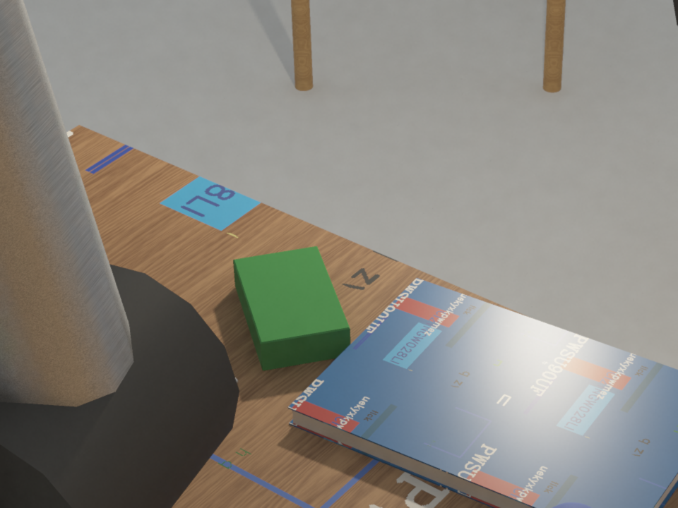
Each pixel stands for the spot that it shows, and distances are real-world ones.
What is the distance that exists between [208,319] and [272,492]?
0.165 m

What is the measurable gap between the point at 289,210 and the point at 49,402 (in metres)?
1.769

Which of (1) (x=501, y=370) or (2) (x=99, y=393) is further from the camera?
(1) (x=501, y=370)

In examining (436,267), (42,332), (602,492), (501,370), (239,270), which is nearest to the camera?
(42,332)

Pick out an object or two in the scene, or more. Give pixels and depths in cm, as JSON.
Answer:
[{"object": "box", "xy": [291, 307], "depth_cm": 110.0}]

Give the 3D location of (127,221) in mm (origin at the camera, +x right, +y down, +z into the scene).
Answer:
(-145, -22, 1221)

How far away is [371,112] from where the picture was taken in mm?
2685

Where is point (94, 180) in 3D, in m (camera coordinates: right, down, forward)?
(-0.173, -0.052, 1.263)

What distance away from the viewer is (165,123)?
8.783 ft

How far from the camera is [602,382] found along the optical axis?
1049mm

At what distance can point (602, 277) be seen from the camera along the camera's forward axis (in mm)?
2334

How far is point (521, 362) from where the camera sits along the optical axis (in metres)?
1.066

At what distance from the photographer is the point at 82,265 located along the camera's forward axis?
0.708 m

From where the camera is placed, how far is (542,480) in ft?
3.222

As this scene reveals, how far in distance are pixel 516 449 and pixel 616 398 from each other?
74 mm

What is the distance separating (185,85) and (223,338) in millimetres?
1691

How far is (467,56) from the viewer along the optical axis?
2.816 meters

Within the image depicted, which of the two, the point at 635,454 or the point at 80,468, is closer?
the point at 80,468
